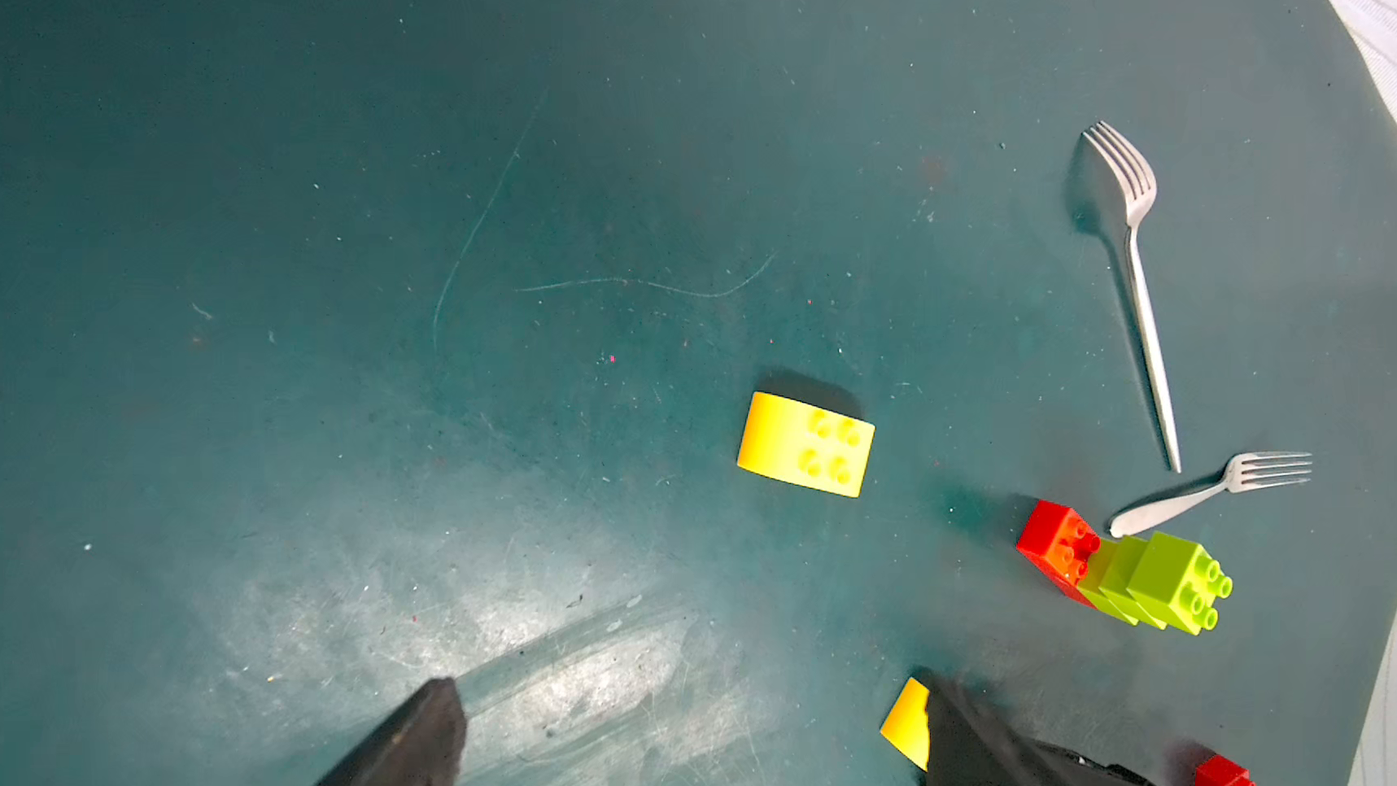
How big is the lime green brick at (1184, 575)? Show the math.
Physical span ~ 3.7 cm
Opposite edges: (1163, 621), (1198, 545)
Apparent span = sqrt((1198 - 1163)**2 + (621 - 545)**2) = 84 px
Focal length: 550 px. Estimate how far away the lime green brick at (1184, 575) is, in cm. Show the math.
Depth = focal length * physical span / apparent span = 550 * 3.7 / 84 = 24.2 cm
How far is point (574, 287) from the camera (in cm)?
20.7
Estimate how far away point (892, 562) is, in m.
0.282
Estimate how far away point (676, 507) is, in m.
0.231
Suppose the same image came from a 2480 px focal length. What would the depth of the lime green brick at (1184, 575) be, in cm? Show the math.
Depth = focal length * physical span / apparent span = 2480 * 3.7 / 84 = 109.2 cm
